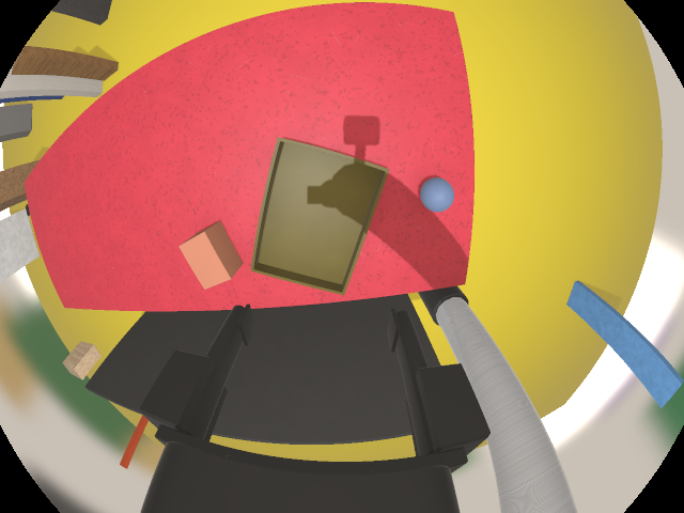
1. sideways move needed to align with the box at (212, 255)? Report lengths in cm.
Left 20.2 cm
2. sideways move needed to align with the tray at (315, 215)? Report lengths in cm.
Left 3.2 cm
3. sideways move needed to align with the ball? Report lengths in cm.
Right 15.6 cm
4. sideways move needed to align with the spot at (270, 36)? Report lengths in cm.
Left 10.6 cm
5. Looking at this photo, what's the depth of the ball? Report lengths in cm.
~33.0 cm
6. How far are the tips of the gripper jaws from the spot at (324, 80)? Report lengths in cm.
~35.9 cm
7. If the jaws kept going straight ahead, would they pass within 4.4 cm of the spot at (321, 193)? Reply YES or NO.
YES
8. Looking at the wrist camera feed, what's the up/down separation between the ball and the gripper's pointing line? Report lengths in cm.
Up 2.8 cm
